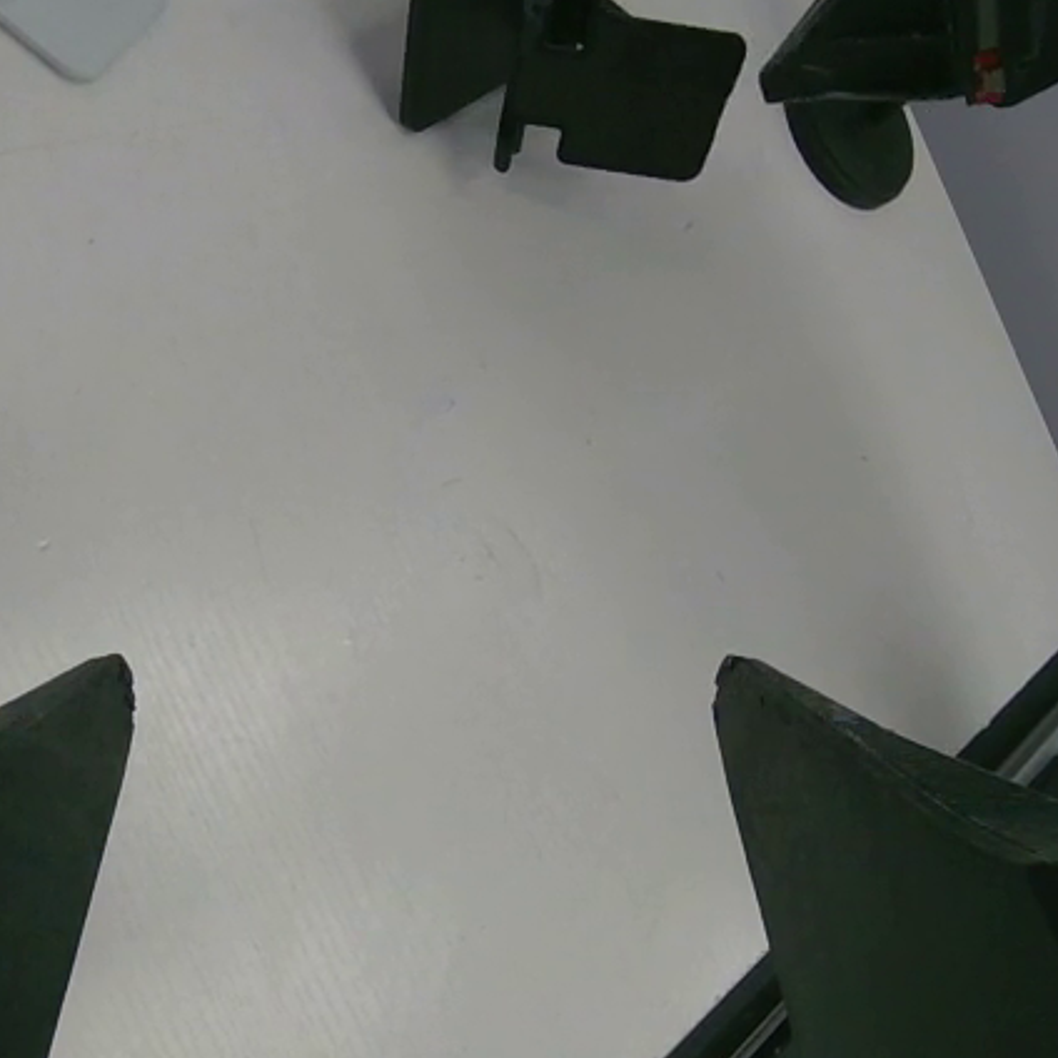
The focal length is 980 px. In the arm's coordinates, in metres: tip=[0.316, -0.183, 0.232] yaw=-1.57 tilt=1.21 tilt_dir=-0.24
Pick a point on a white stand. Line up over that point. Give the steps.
White stand: at (73, 3)
Where the gripper would land: (91, 759)
Gap right in the image ≈ -0.035 m
Gap up in the image ≈ 0.283 m
Image right, in the arm's axes = (cos(yaw), sin(yaw)) = (cos(-1.57), sin(-1.57)) = (0.001, -1.000)
Image up, in the arm's axes = (-sin(yaw), cos(yaw)) = (1.000, 0.001)
Move = gap right · image right + gap up · image up = -0.035 · (0.001, -1.000) + 0.283 · (1.000, 0.001) = (0.283, 0.035) m
Goal = tip + move = (0.316, -0.183) + (0.283, 0.035) = (0.599, -0.148) m
Length of the move = √(0.283² + 0.035²) = 0.285 m
Lined up before the move (within 0.02 m)? 0.285 ≥ 0.02, so no
